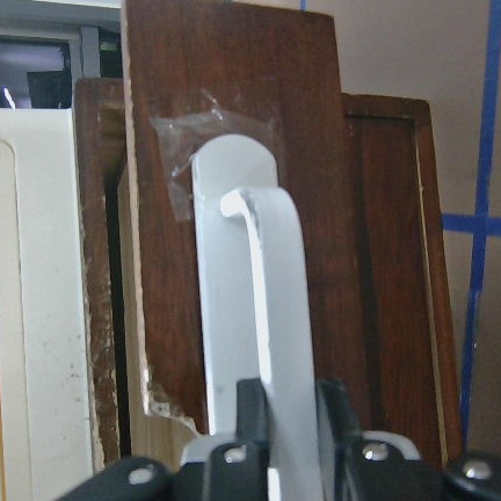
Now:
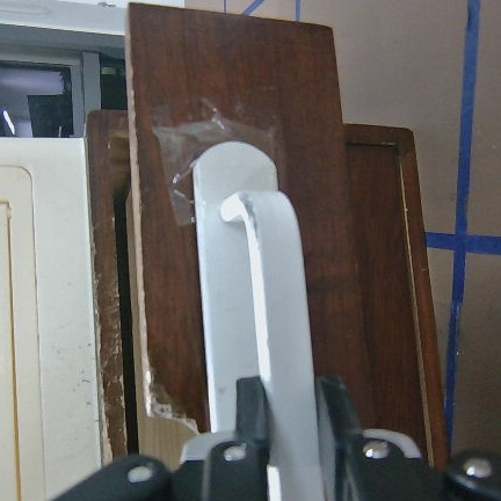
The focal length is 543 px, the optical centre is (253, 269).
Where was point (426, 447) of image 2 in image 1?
[439, 444]
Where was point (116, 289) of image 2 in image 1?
[107, 276]
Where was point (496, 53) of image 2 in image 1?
out of view
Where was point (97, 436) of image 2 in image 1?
[88, 435]
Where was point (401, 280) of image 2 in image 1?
[415, 265]
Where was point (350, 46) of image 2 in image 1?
[361, 13]
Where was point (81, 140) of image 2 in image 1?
[69, 111]
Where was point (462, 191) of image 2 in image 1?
[483, 169]
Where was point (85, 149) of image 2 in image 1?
[72, 120]
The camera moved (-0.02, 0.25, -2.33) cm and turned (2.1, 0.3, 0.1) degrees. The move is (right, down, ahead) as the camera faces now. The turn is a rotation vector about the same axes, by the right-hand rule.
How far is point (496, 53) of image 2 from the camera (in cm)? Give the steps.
In image 1: out of view, so can't triangulate
Estimated depth: about 28.5 cm
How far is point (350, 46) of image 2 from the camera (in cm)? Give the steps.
In image 1: (361, 13)
Lens distortion: small
With the camera's turn undone = (361, 13) rotated by (-2.1, -0.3, -0.1) degrees = (356, 37)
Shift in y = 37 - 46 = -9 px, too small to triangulate
Estimated depth: about 42.0 cm
